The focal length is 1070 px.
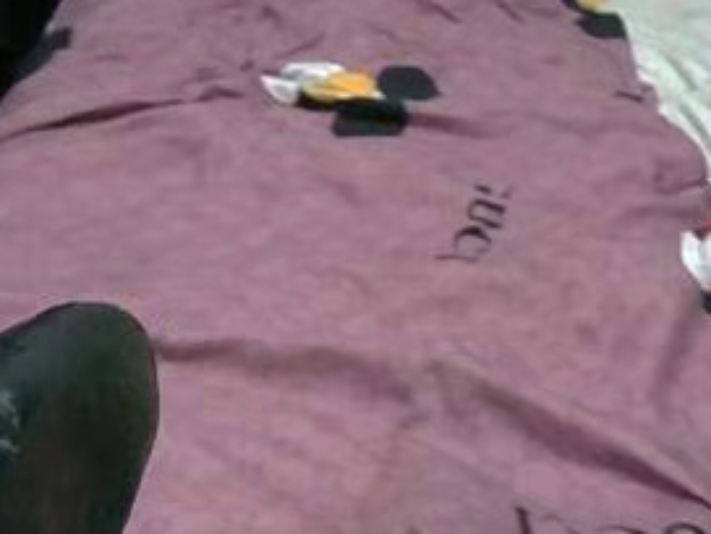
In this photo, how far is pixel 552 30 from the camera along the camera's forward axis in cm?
86.7

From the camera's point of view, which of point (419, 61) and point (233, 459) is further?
point (419, 61)

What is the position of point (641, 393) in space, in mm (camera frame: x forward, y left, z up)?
(476, -130, -58)

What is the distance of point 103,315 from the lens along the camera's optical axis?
0.10 m

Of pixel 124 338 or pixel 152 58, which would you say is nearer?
pixel 124 338

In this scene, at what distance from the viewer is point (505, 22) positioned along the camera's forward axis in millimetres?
872

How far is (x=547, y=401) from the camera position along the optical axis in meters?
0.40

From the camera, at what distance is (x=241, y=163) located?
682mm

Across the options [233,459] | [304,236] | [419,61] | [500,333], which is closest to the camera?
[233,459]

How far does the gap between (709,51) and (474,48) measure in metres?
0.21

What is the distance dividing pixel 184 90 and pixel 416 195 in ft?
0.73

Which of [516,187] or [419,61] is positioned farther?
[419,61]

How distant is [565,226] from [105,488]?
527 mm

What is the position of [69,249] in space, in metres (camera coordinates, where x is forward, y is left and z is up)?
(0.598, 0.157, 0.009)

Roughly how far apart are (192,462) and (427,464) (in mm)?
110

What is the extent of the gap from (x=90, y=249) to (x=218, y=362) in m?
0.14

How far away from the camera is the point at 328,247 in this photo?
0.59m

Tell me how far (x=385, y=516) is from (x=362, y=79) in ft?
1.59

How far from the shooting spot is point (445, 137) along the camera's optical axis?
0.71 m

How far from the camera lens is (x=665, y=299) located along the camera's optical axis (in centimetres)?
53.1

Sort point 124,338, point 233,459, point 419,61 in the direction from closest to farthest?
1. point 124,338
2. point 233,459
3. point 419,61

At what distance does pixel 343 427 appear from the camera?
1.493 ft

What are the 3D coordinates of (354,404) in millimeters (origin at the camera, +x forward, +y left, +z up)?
(467, 1, -60)
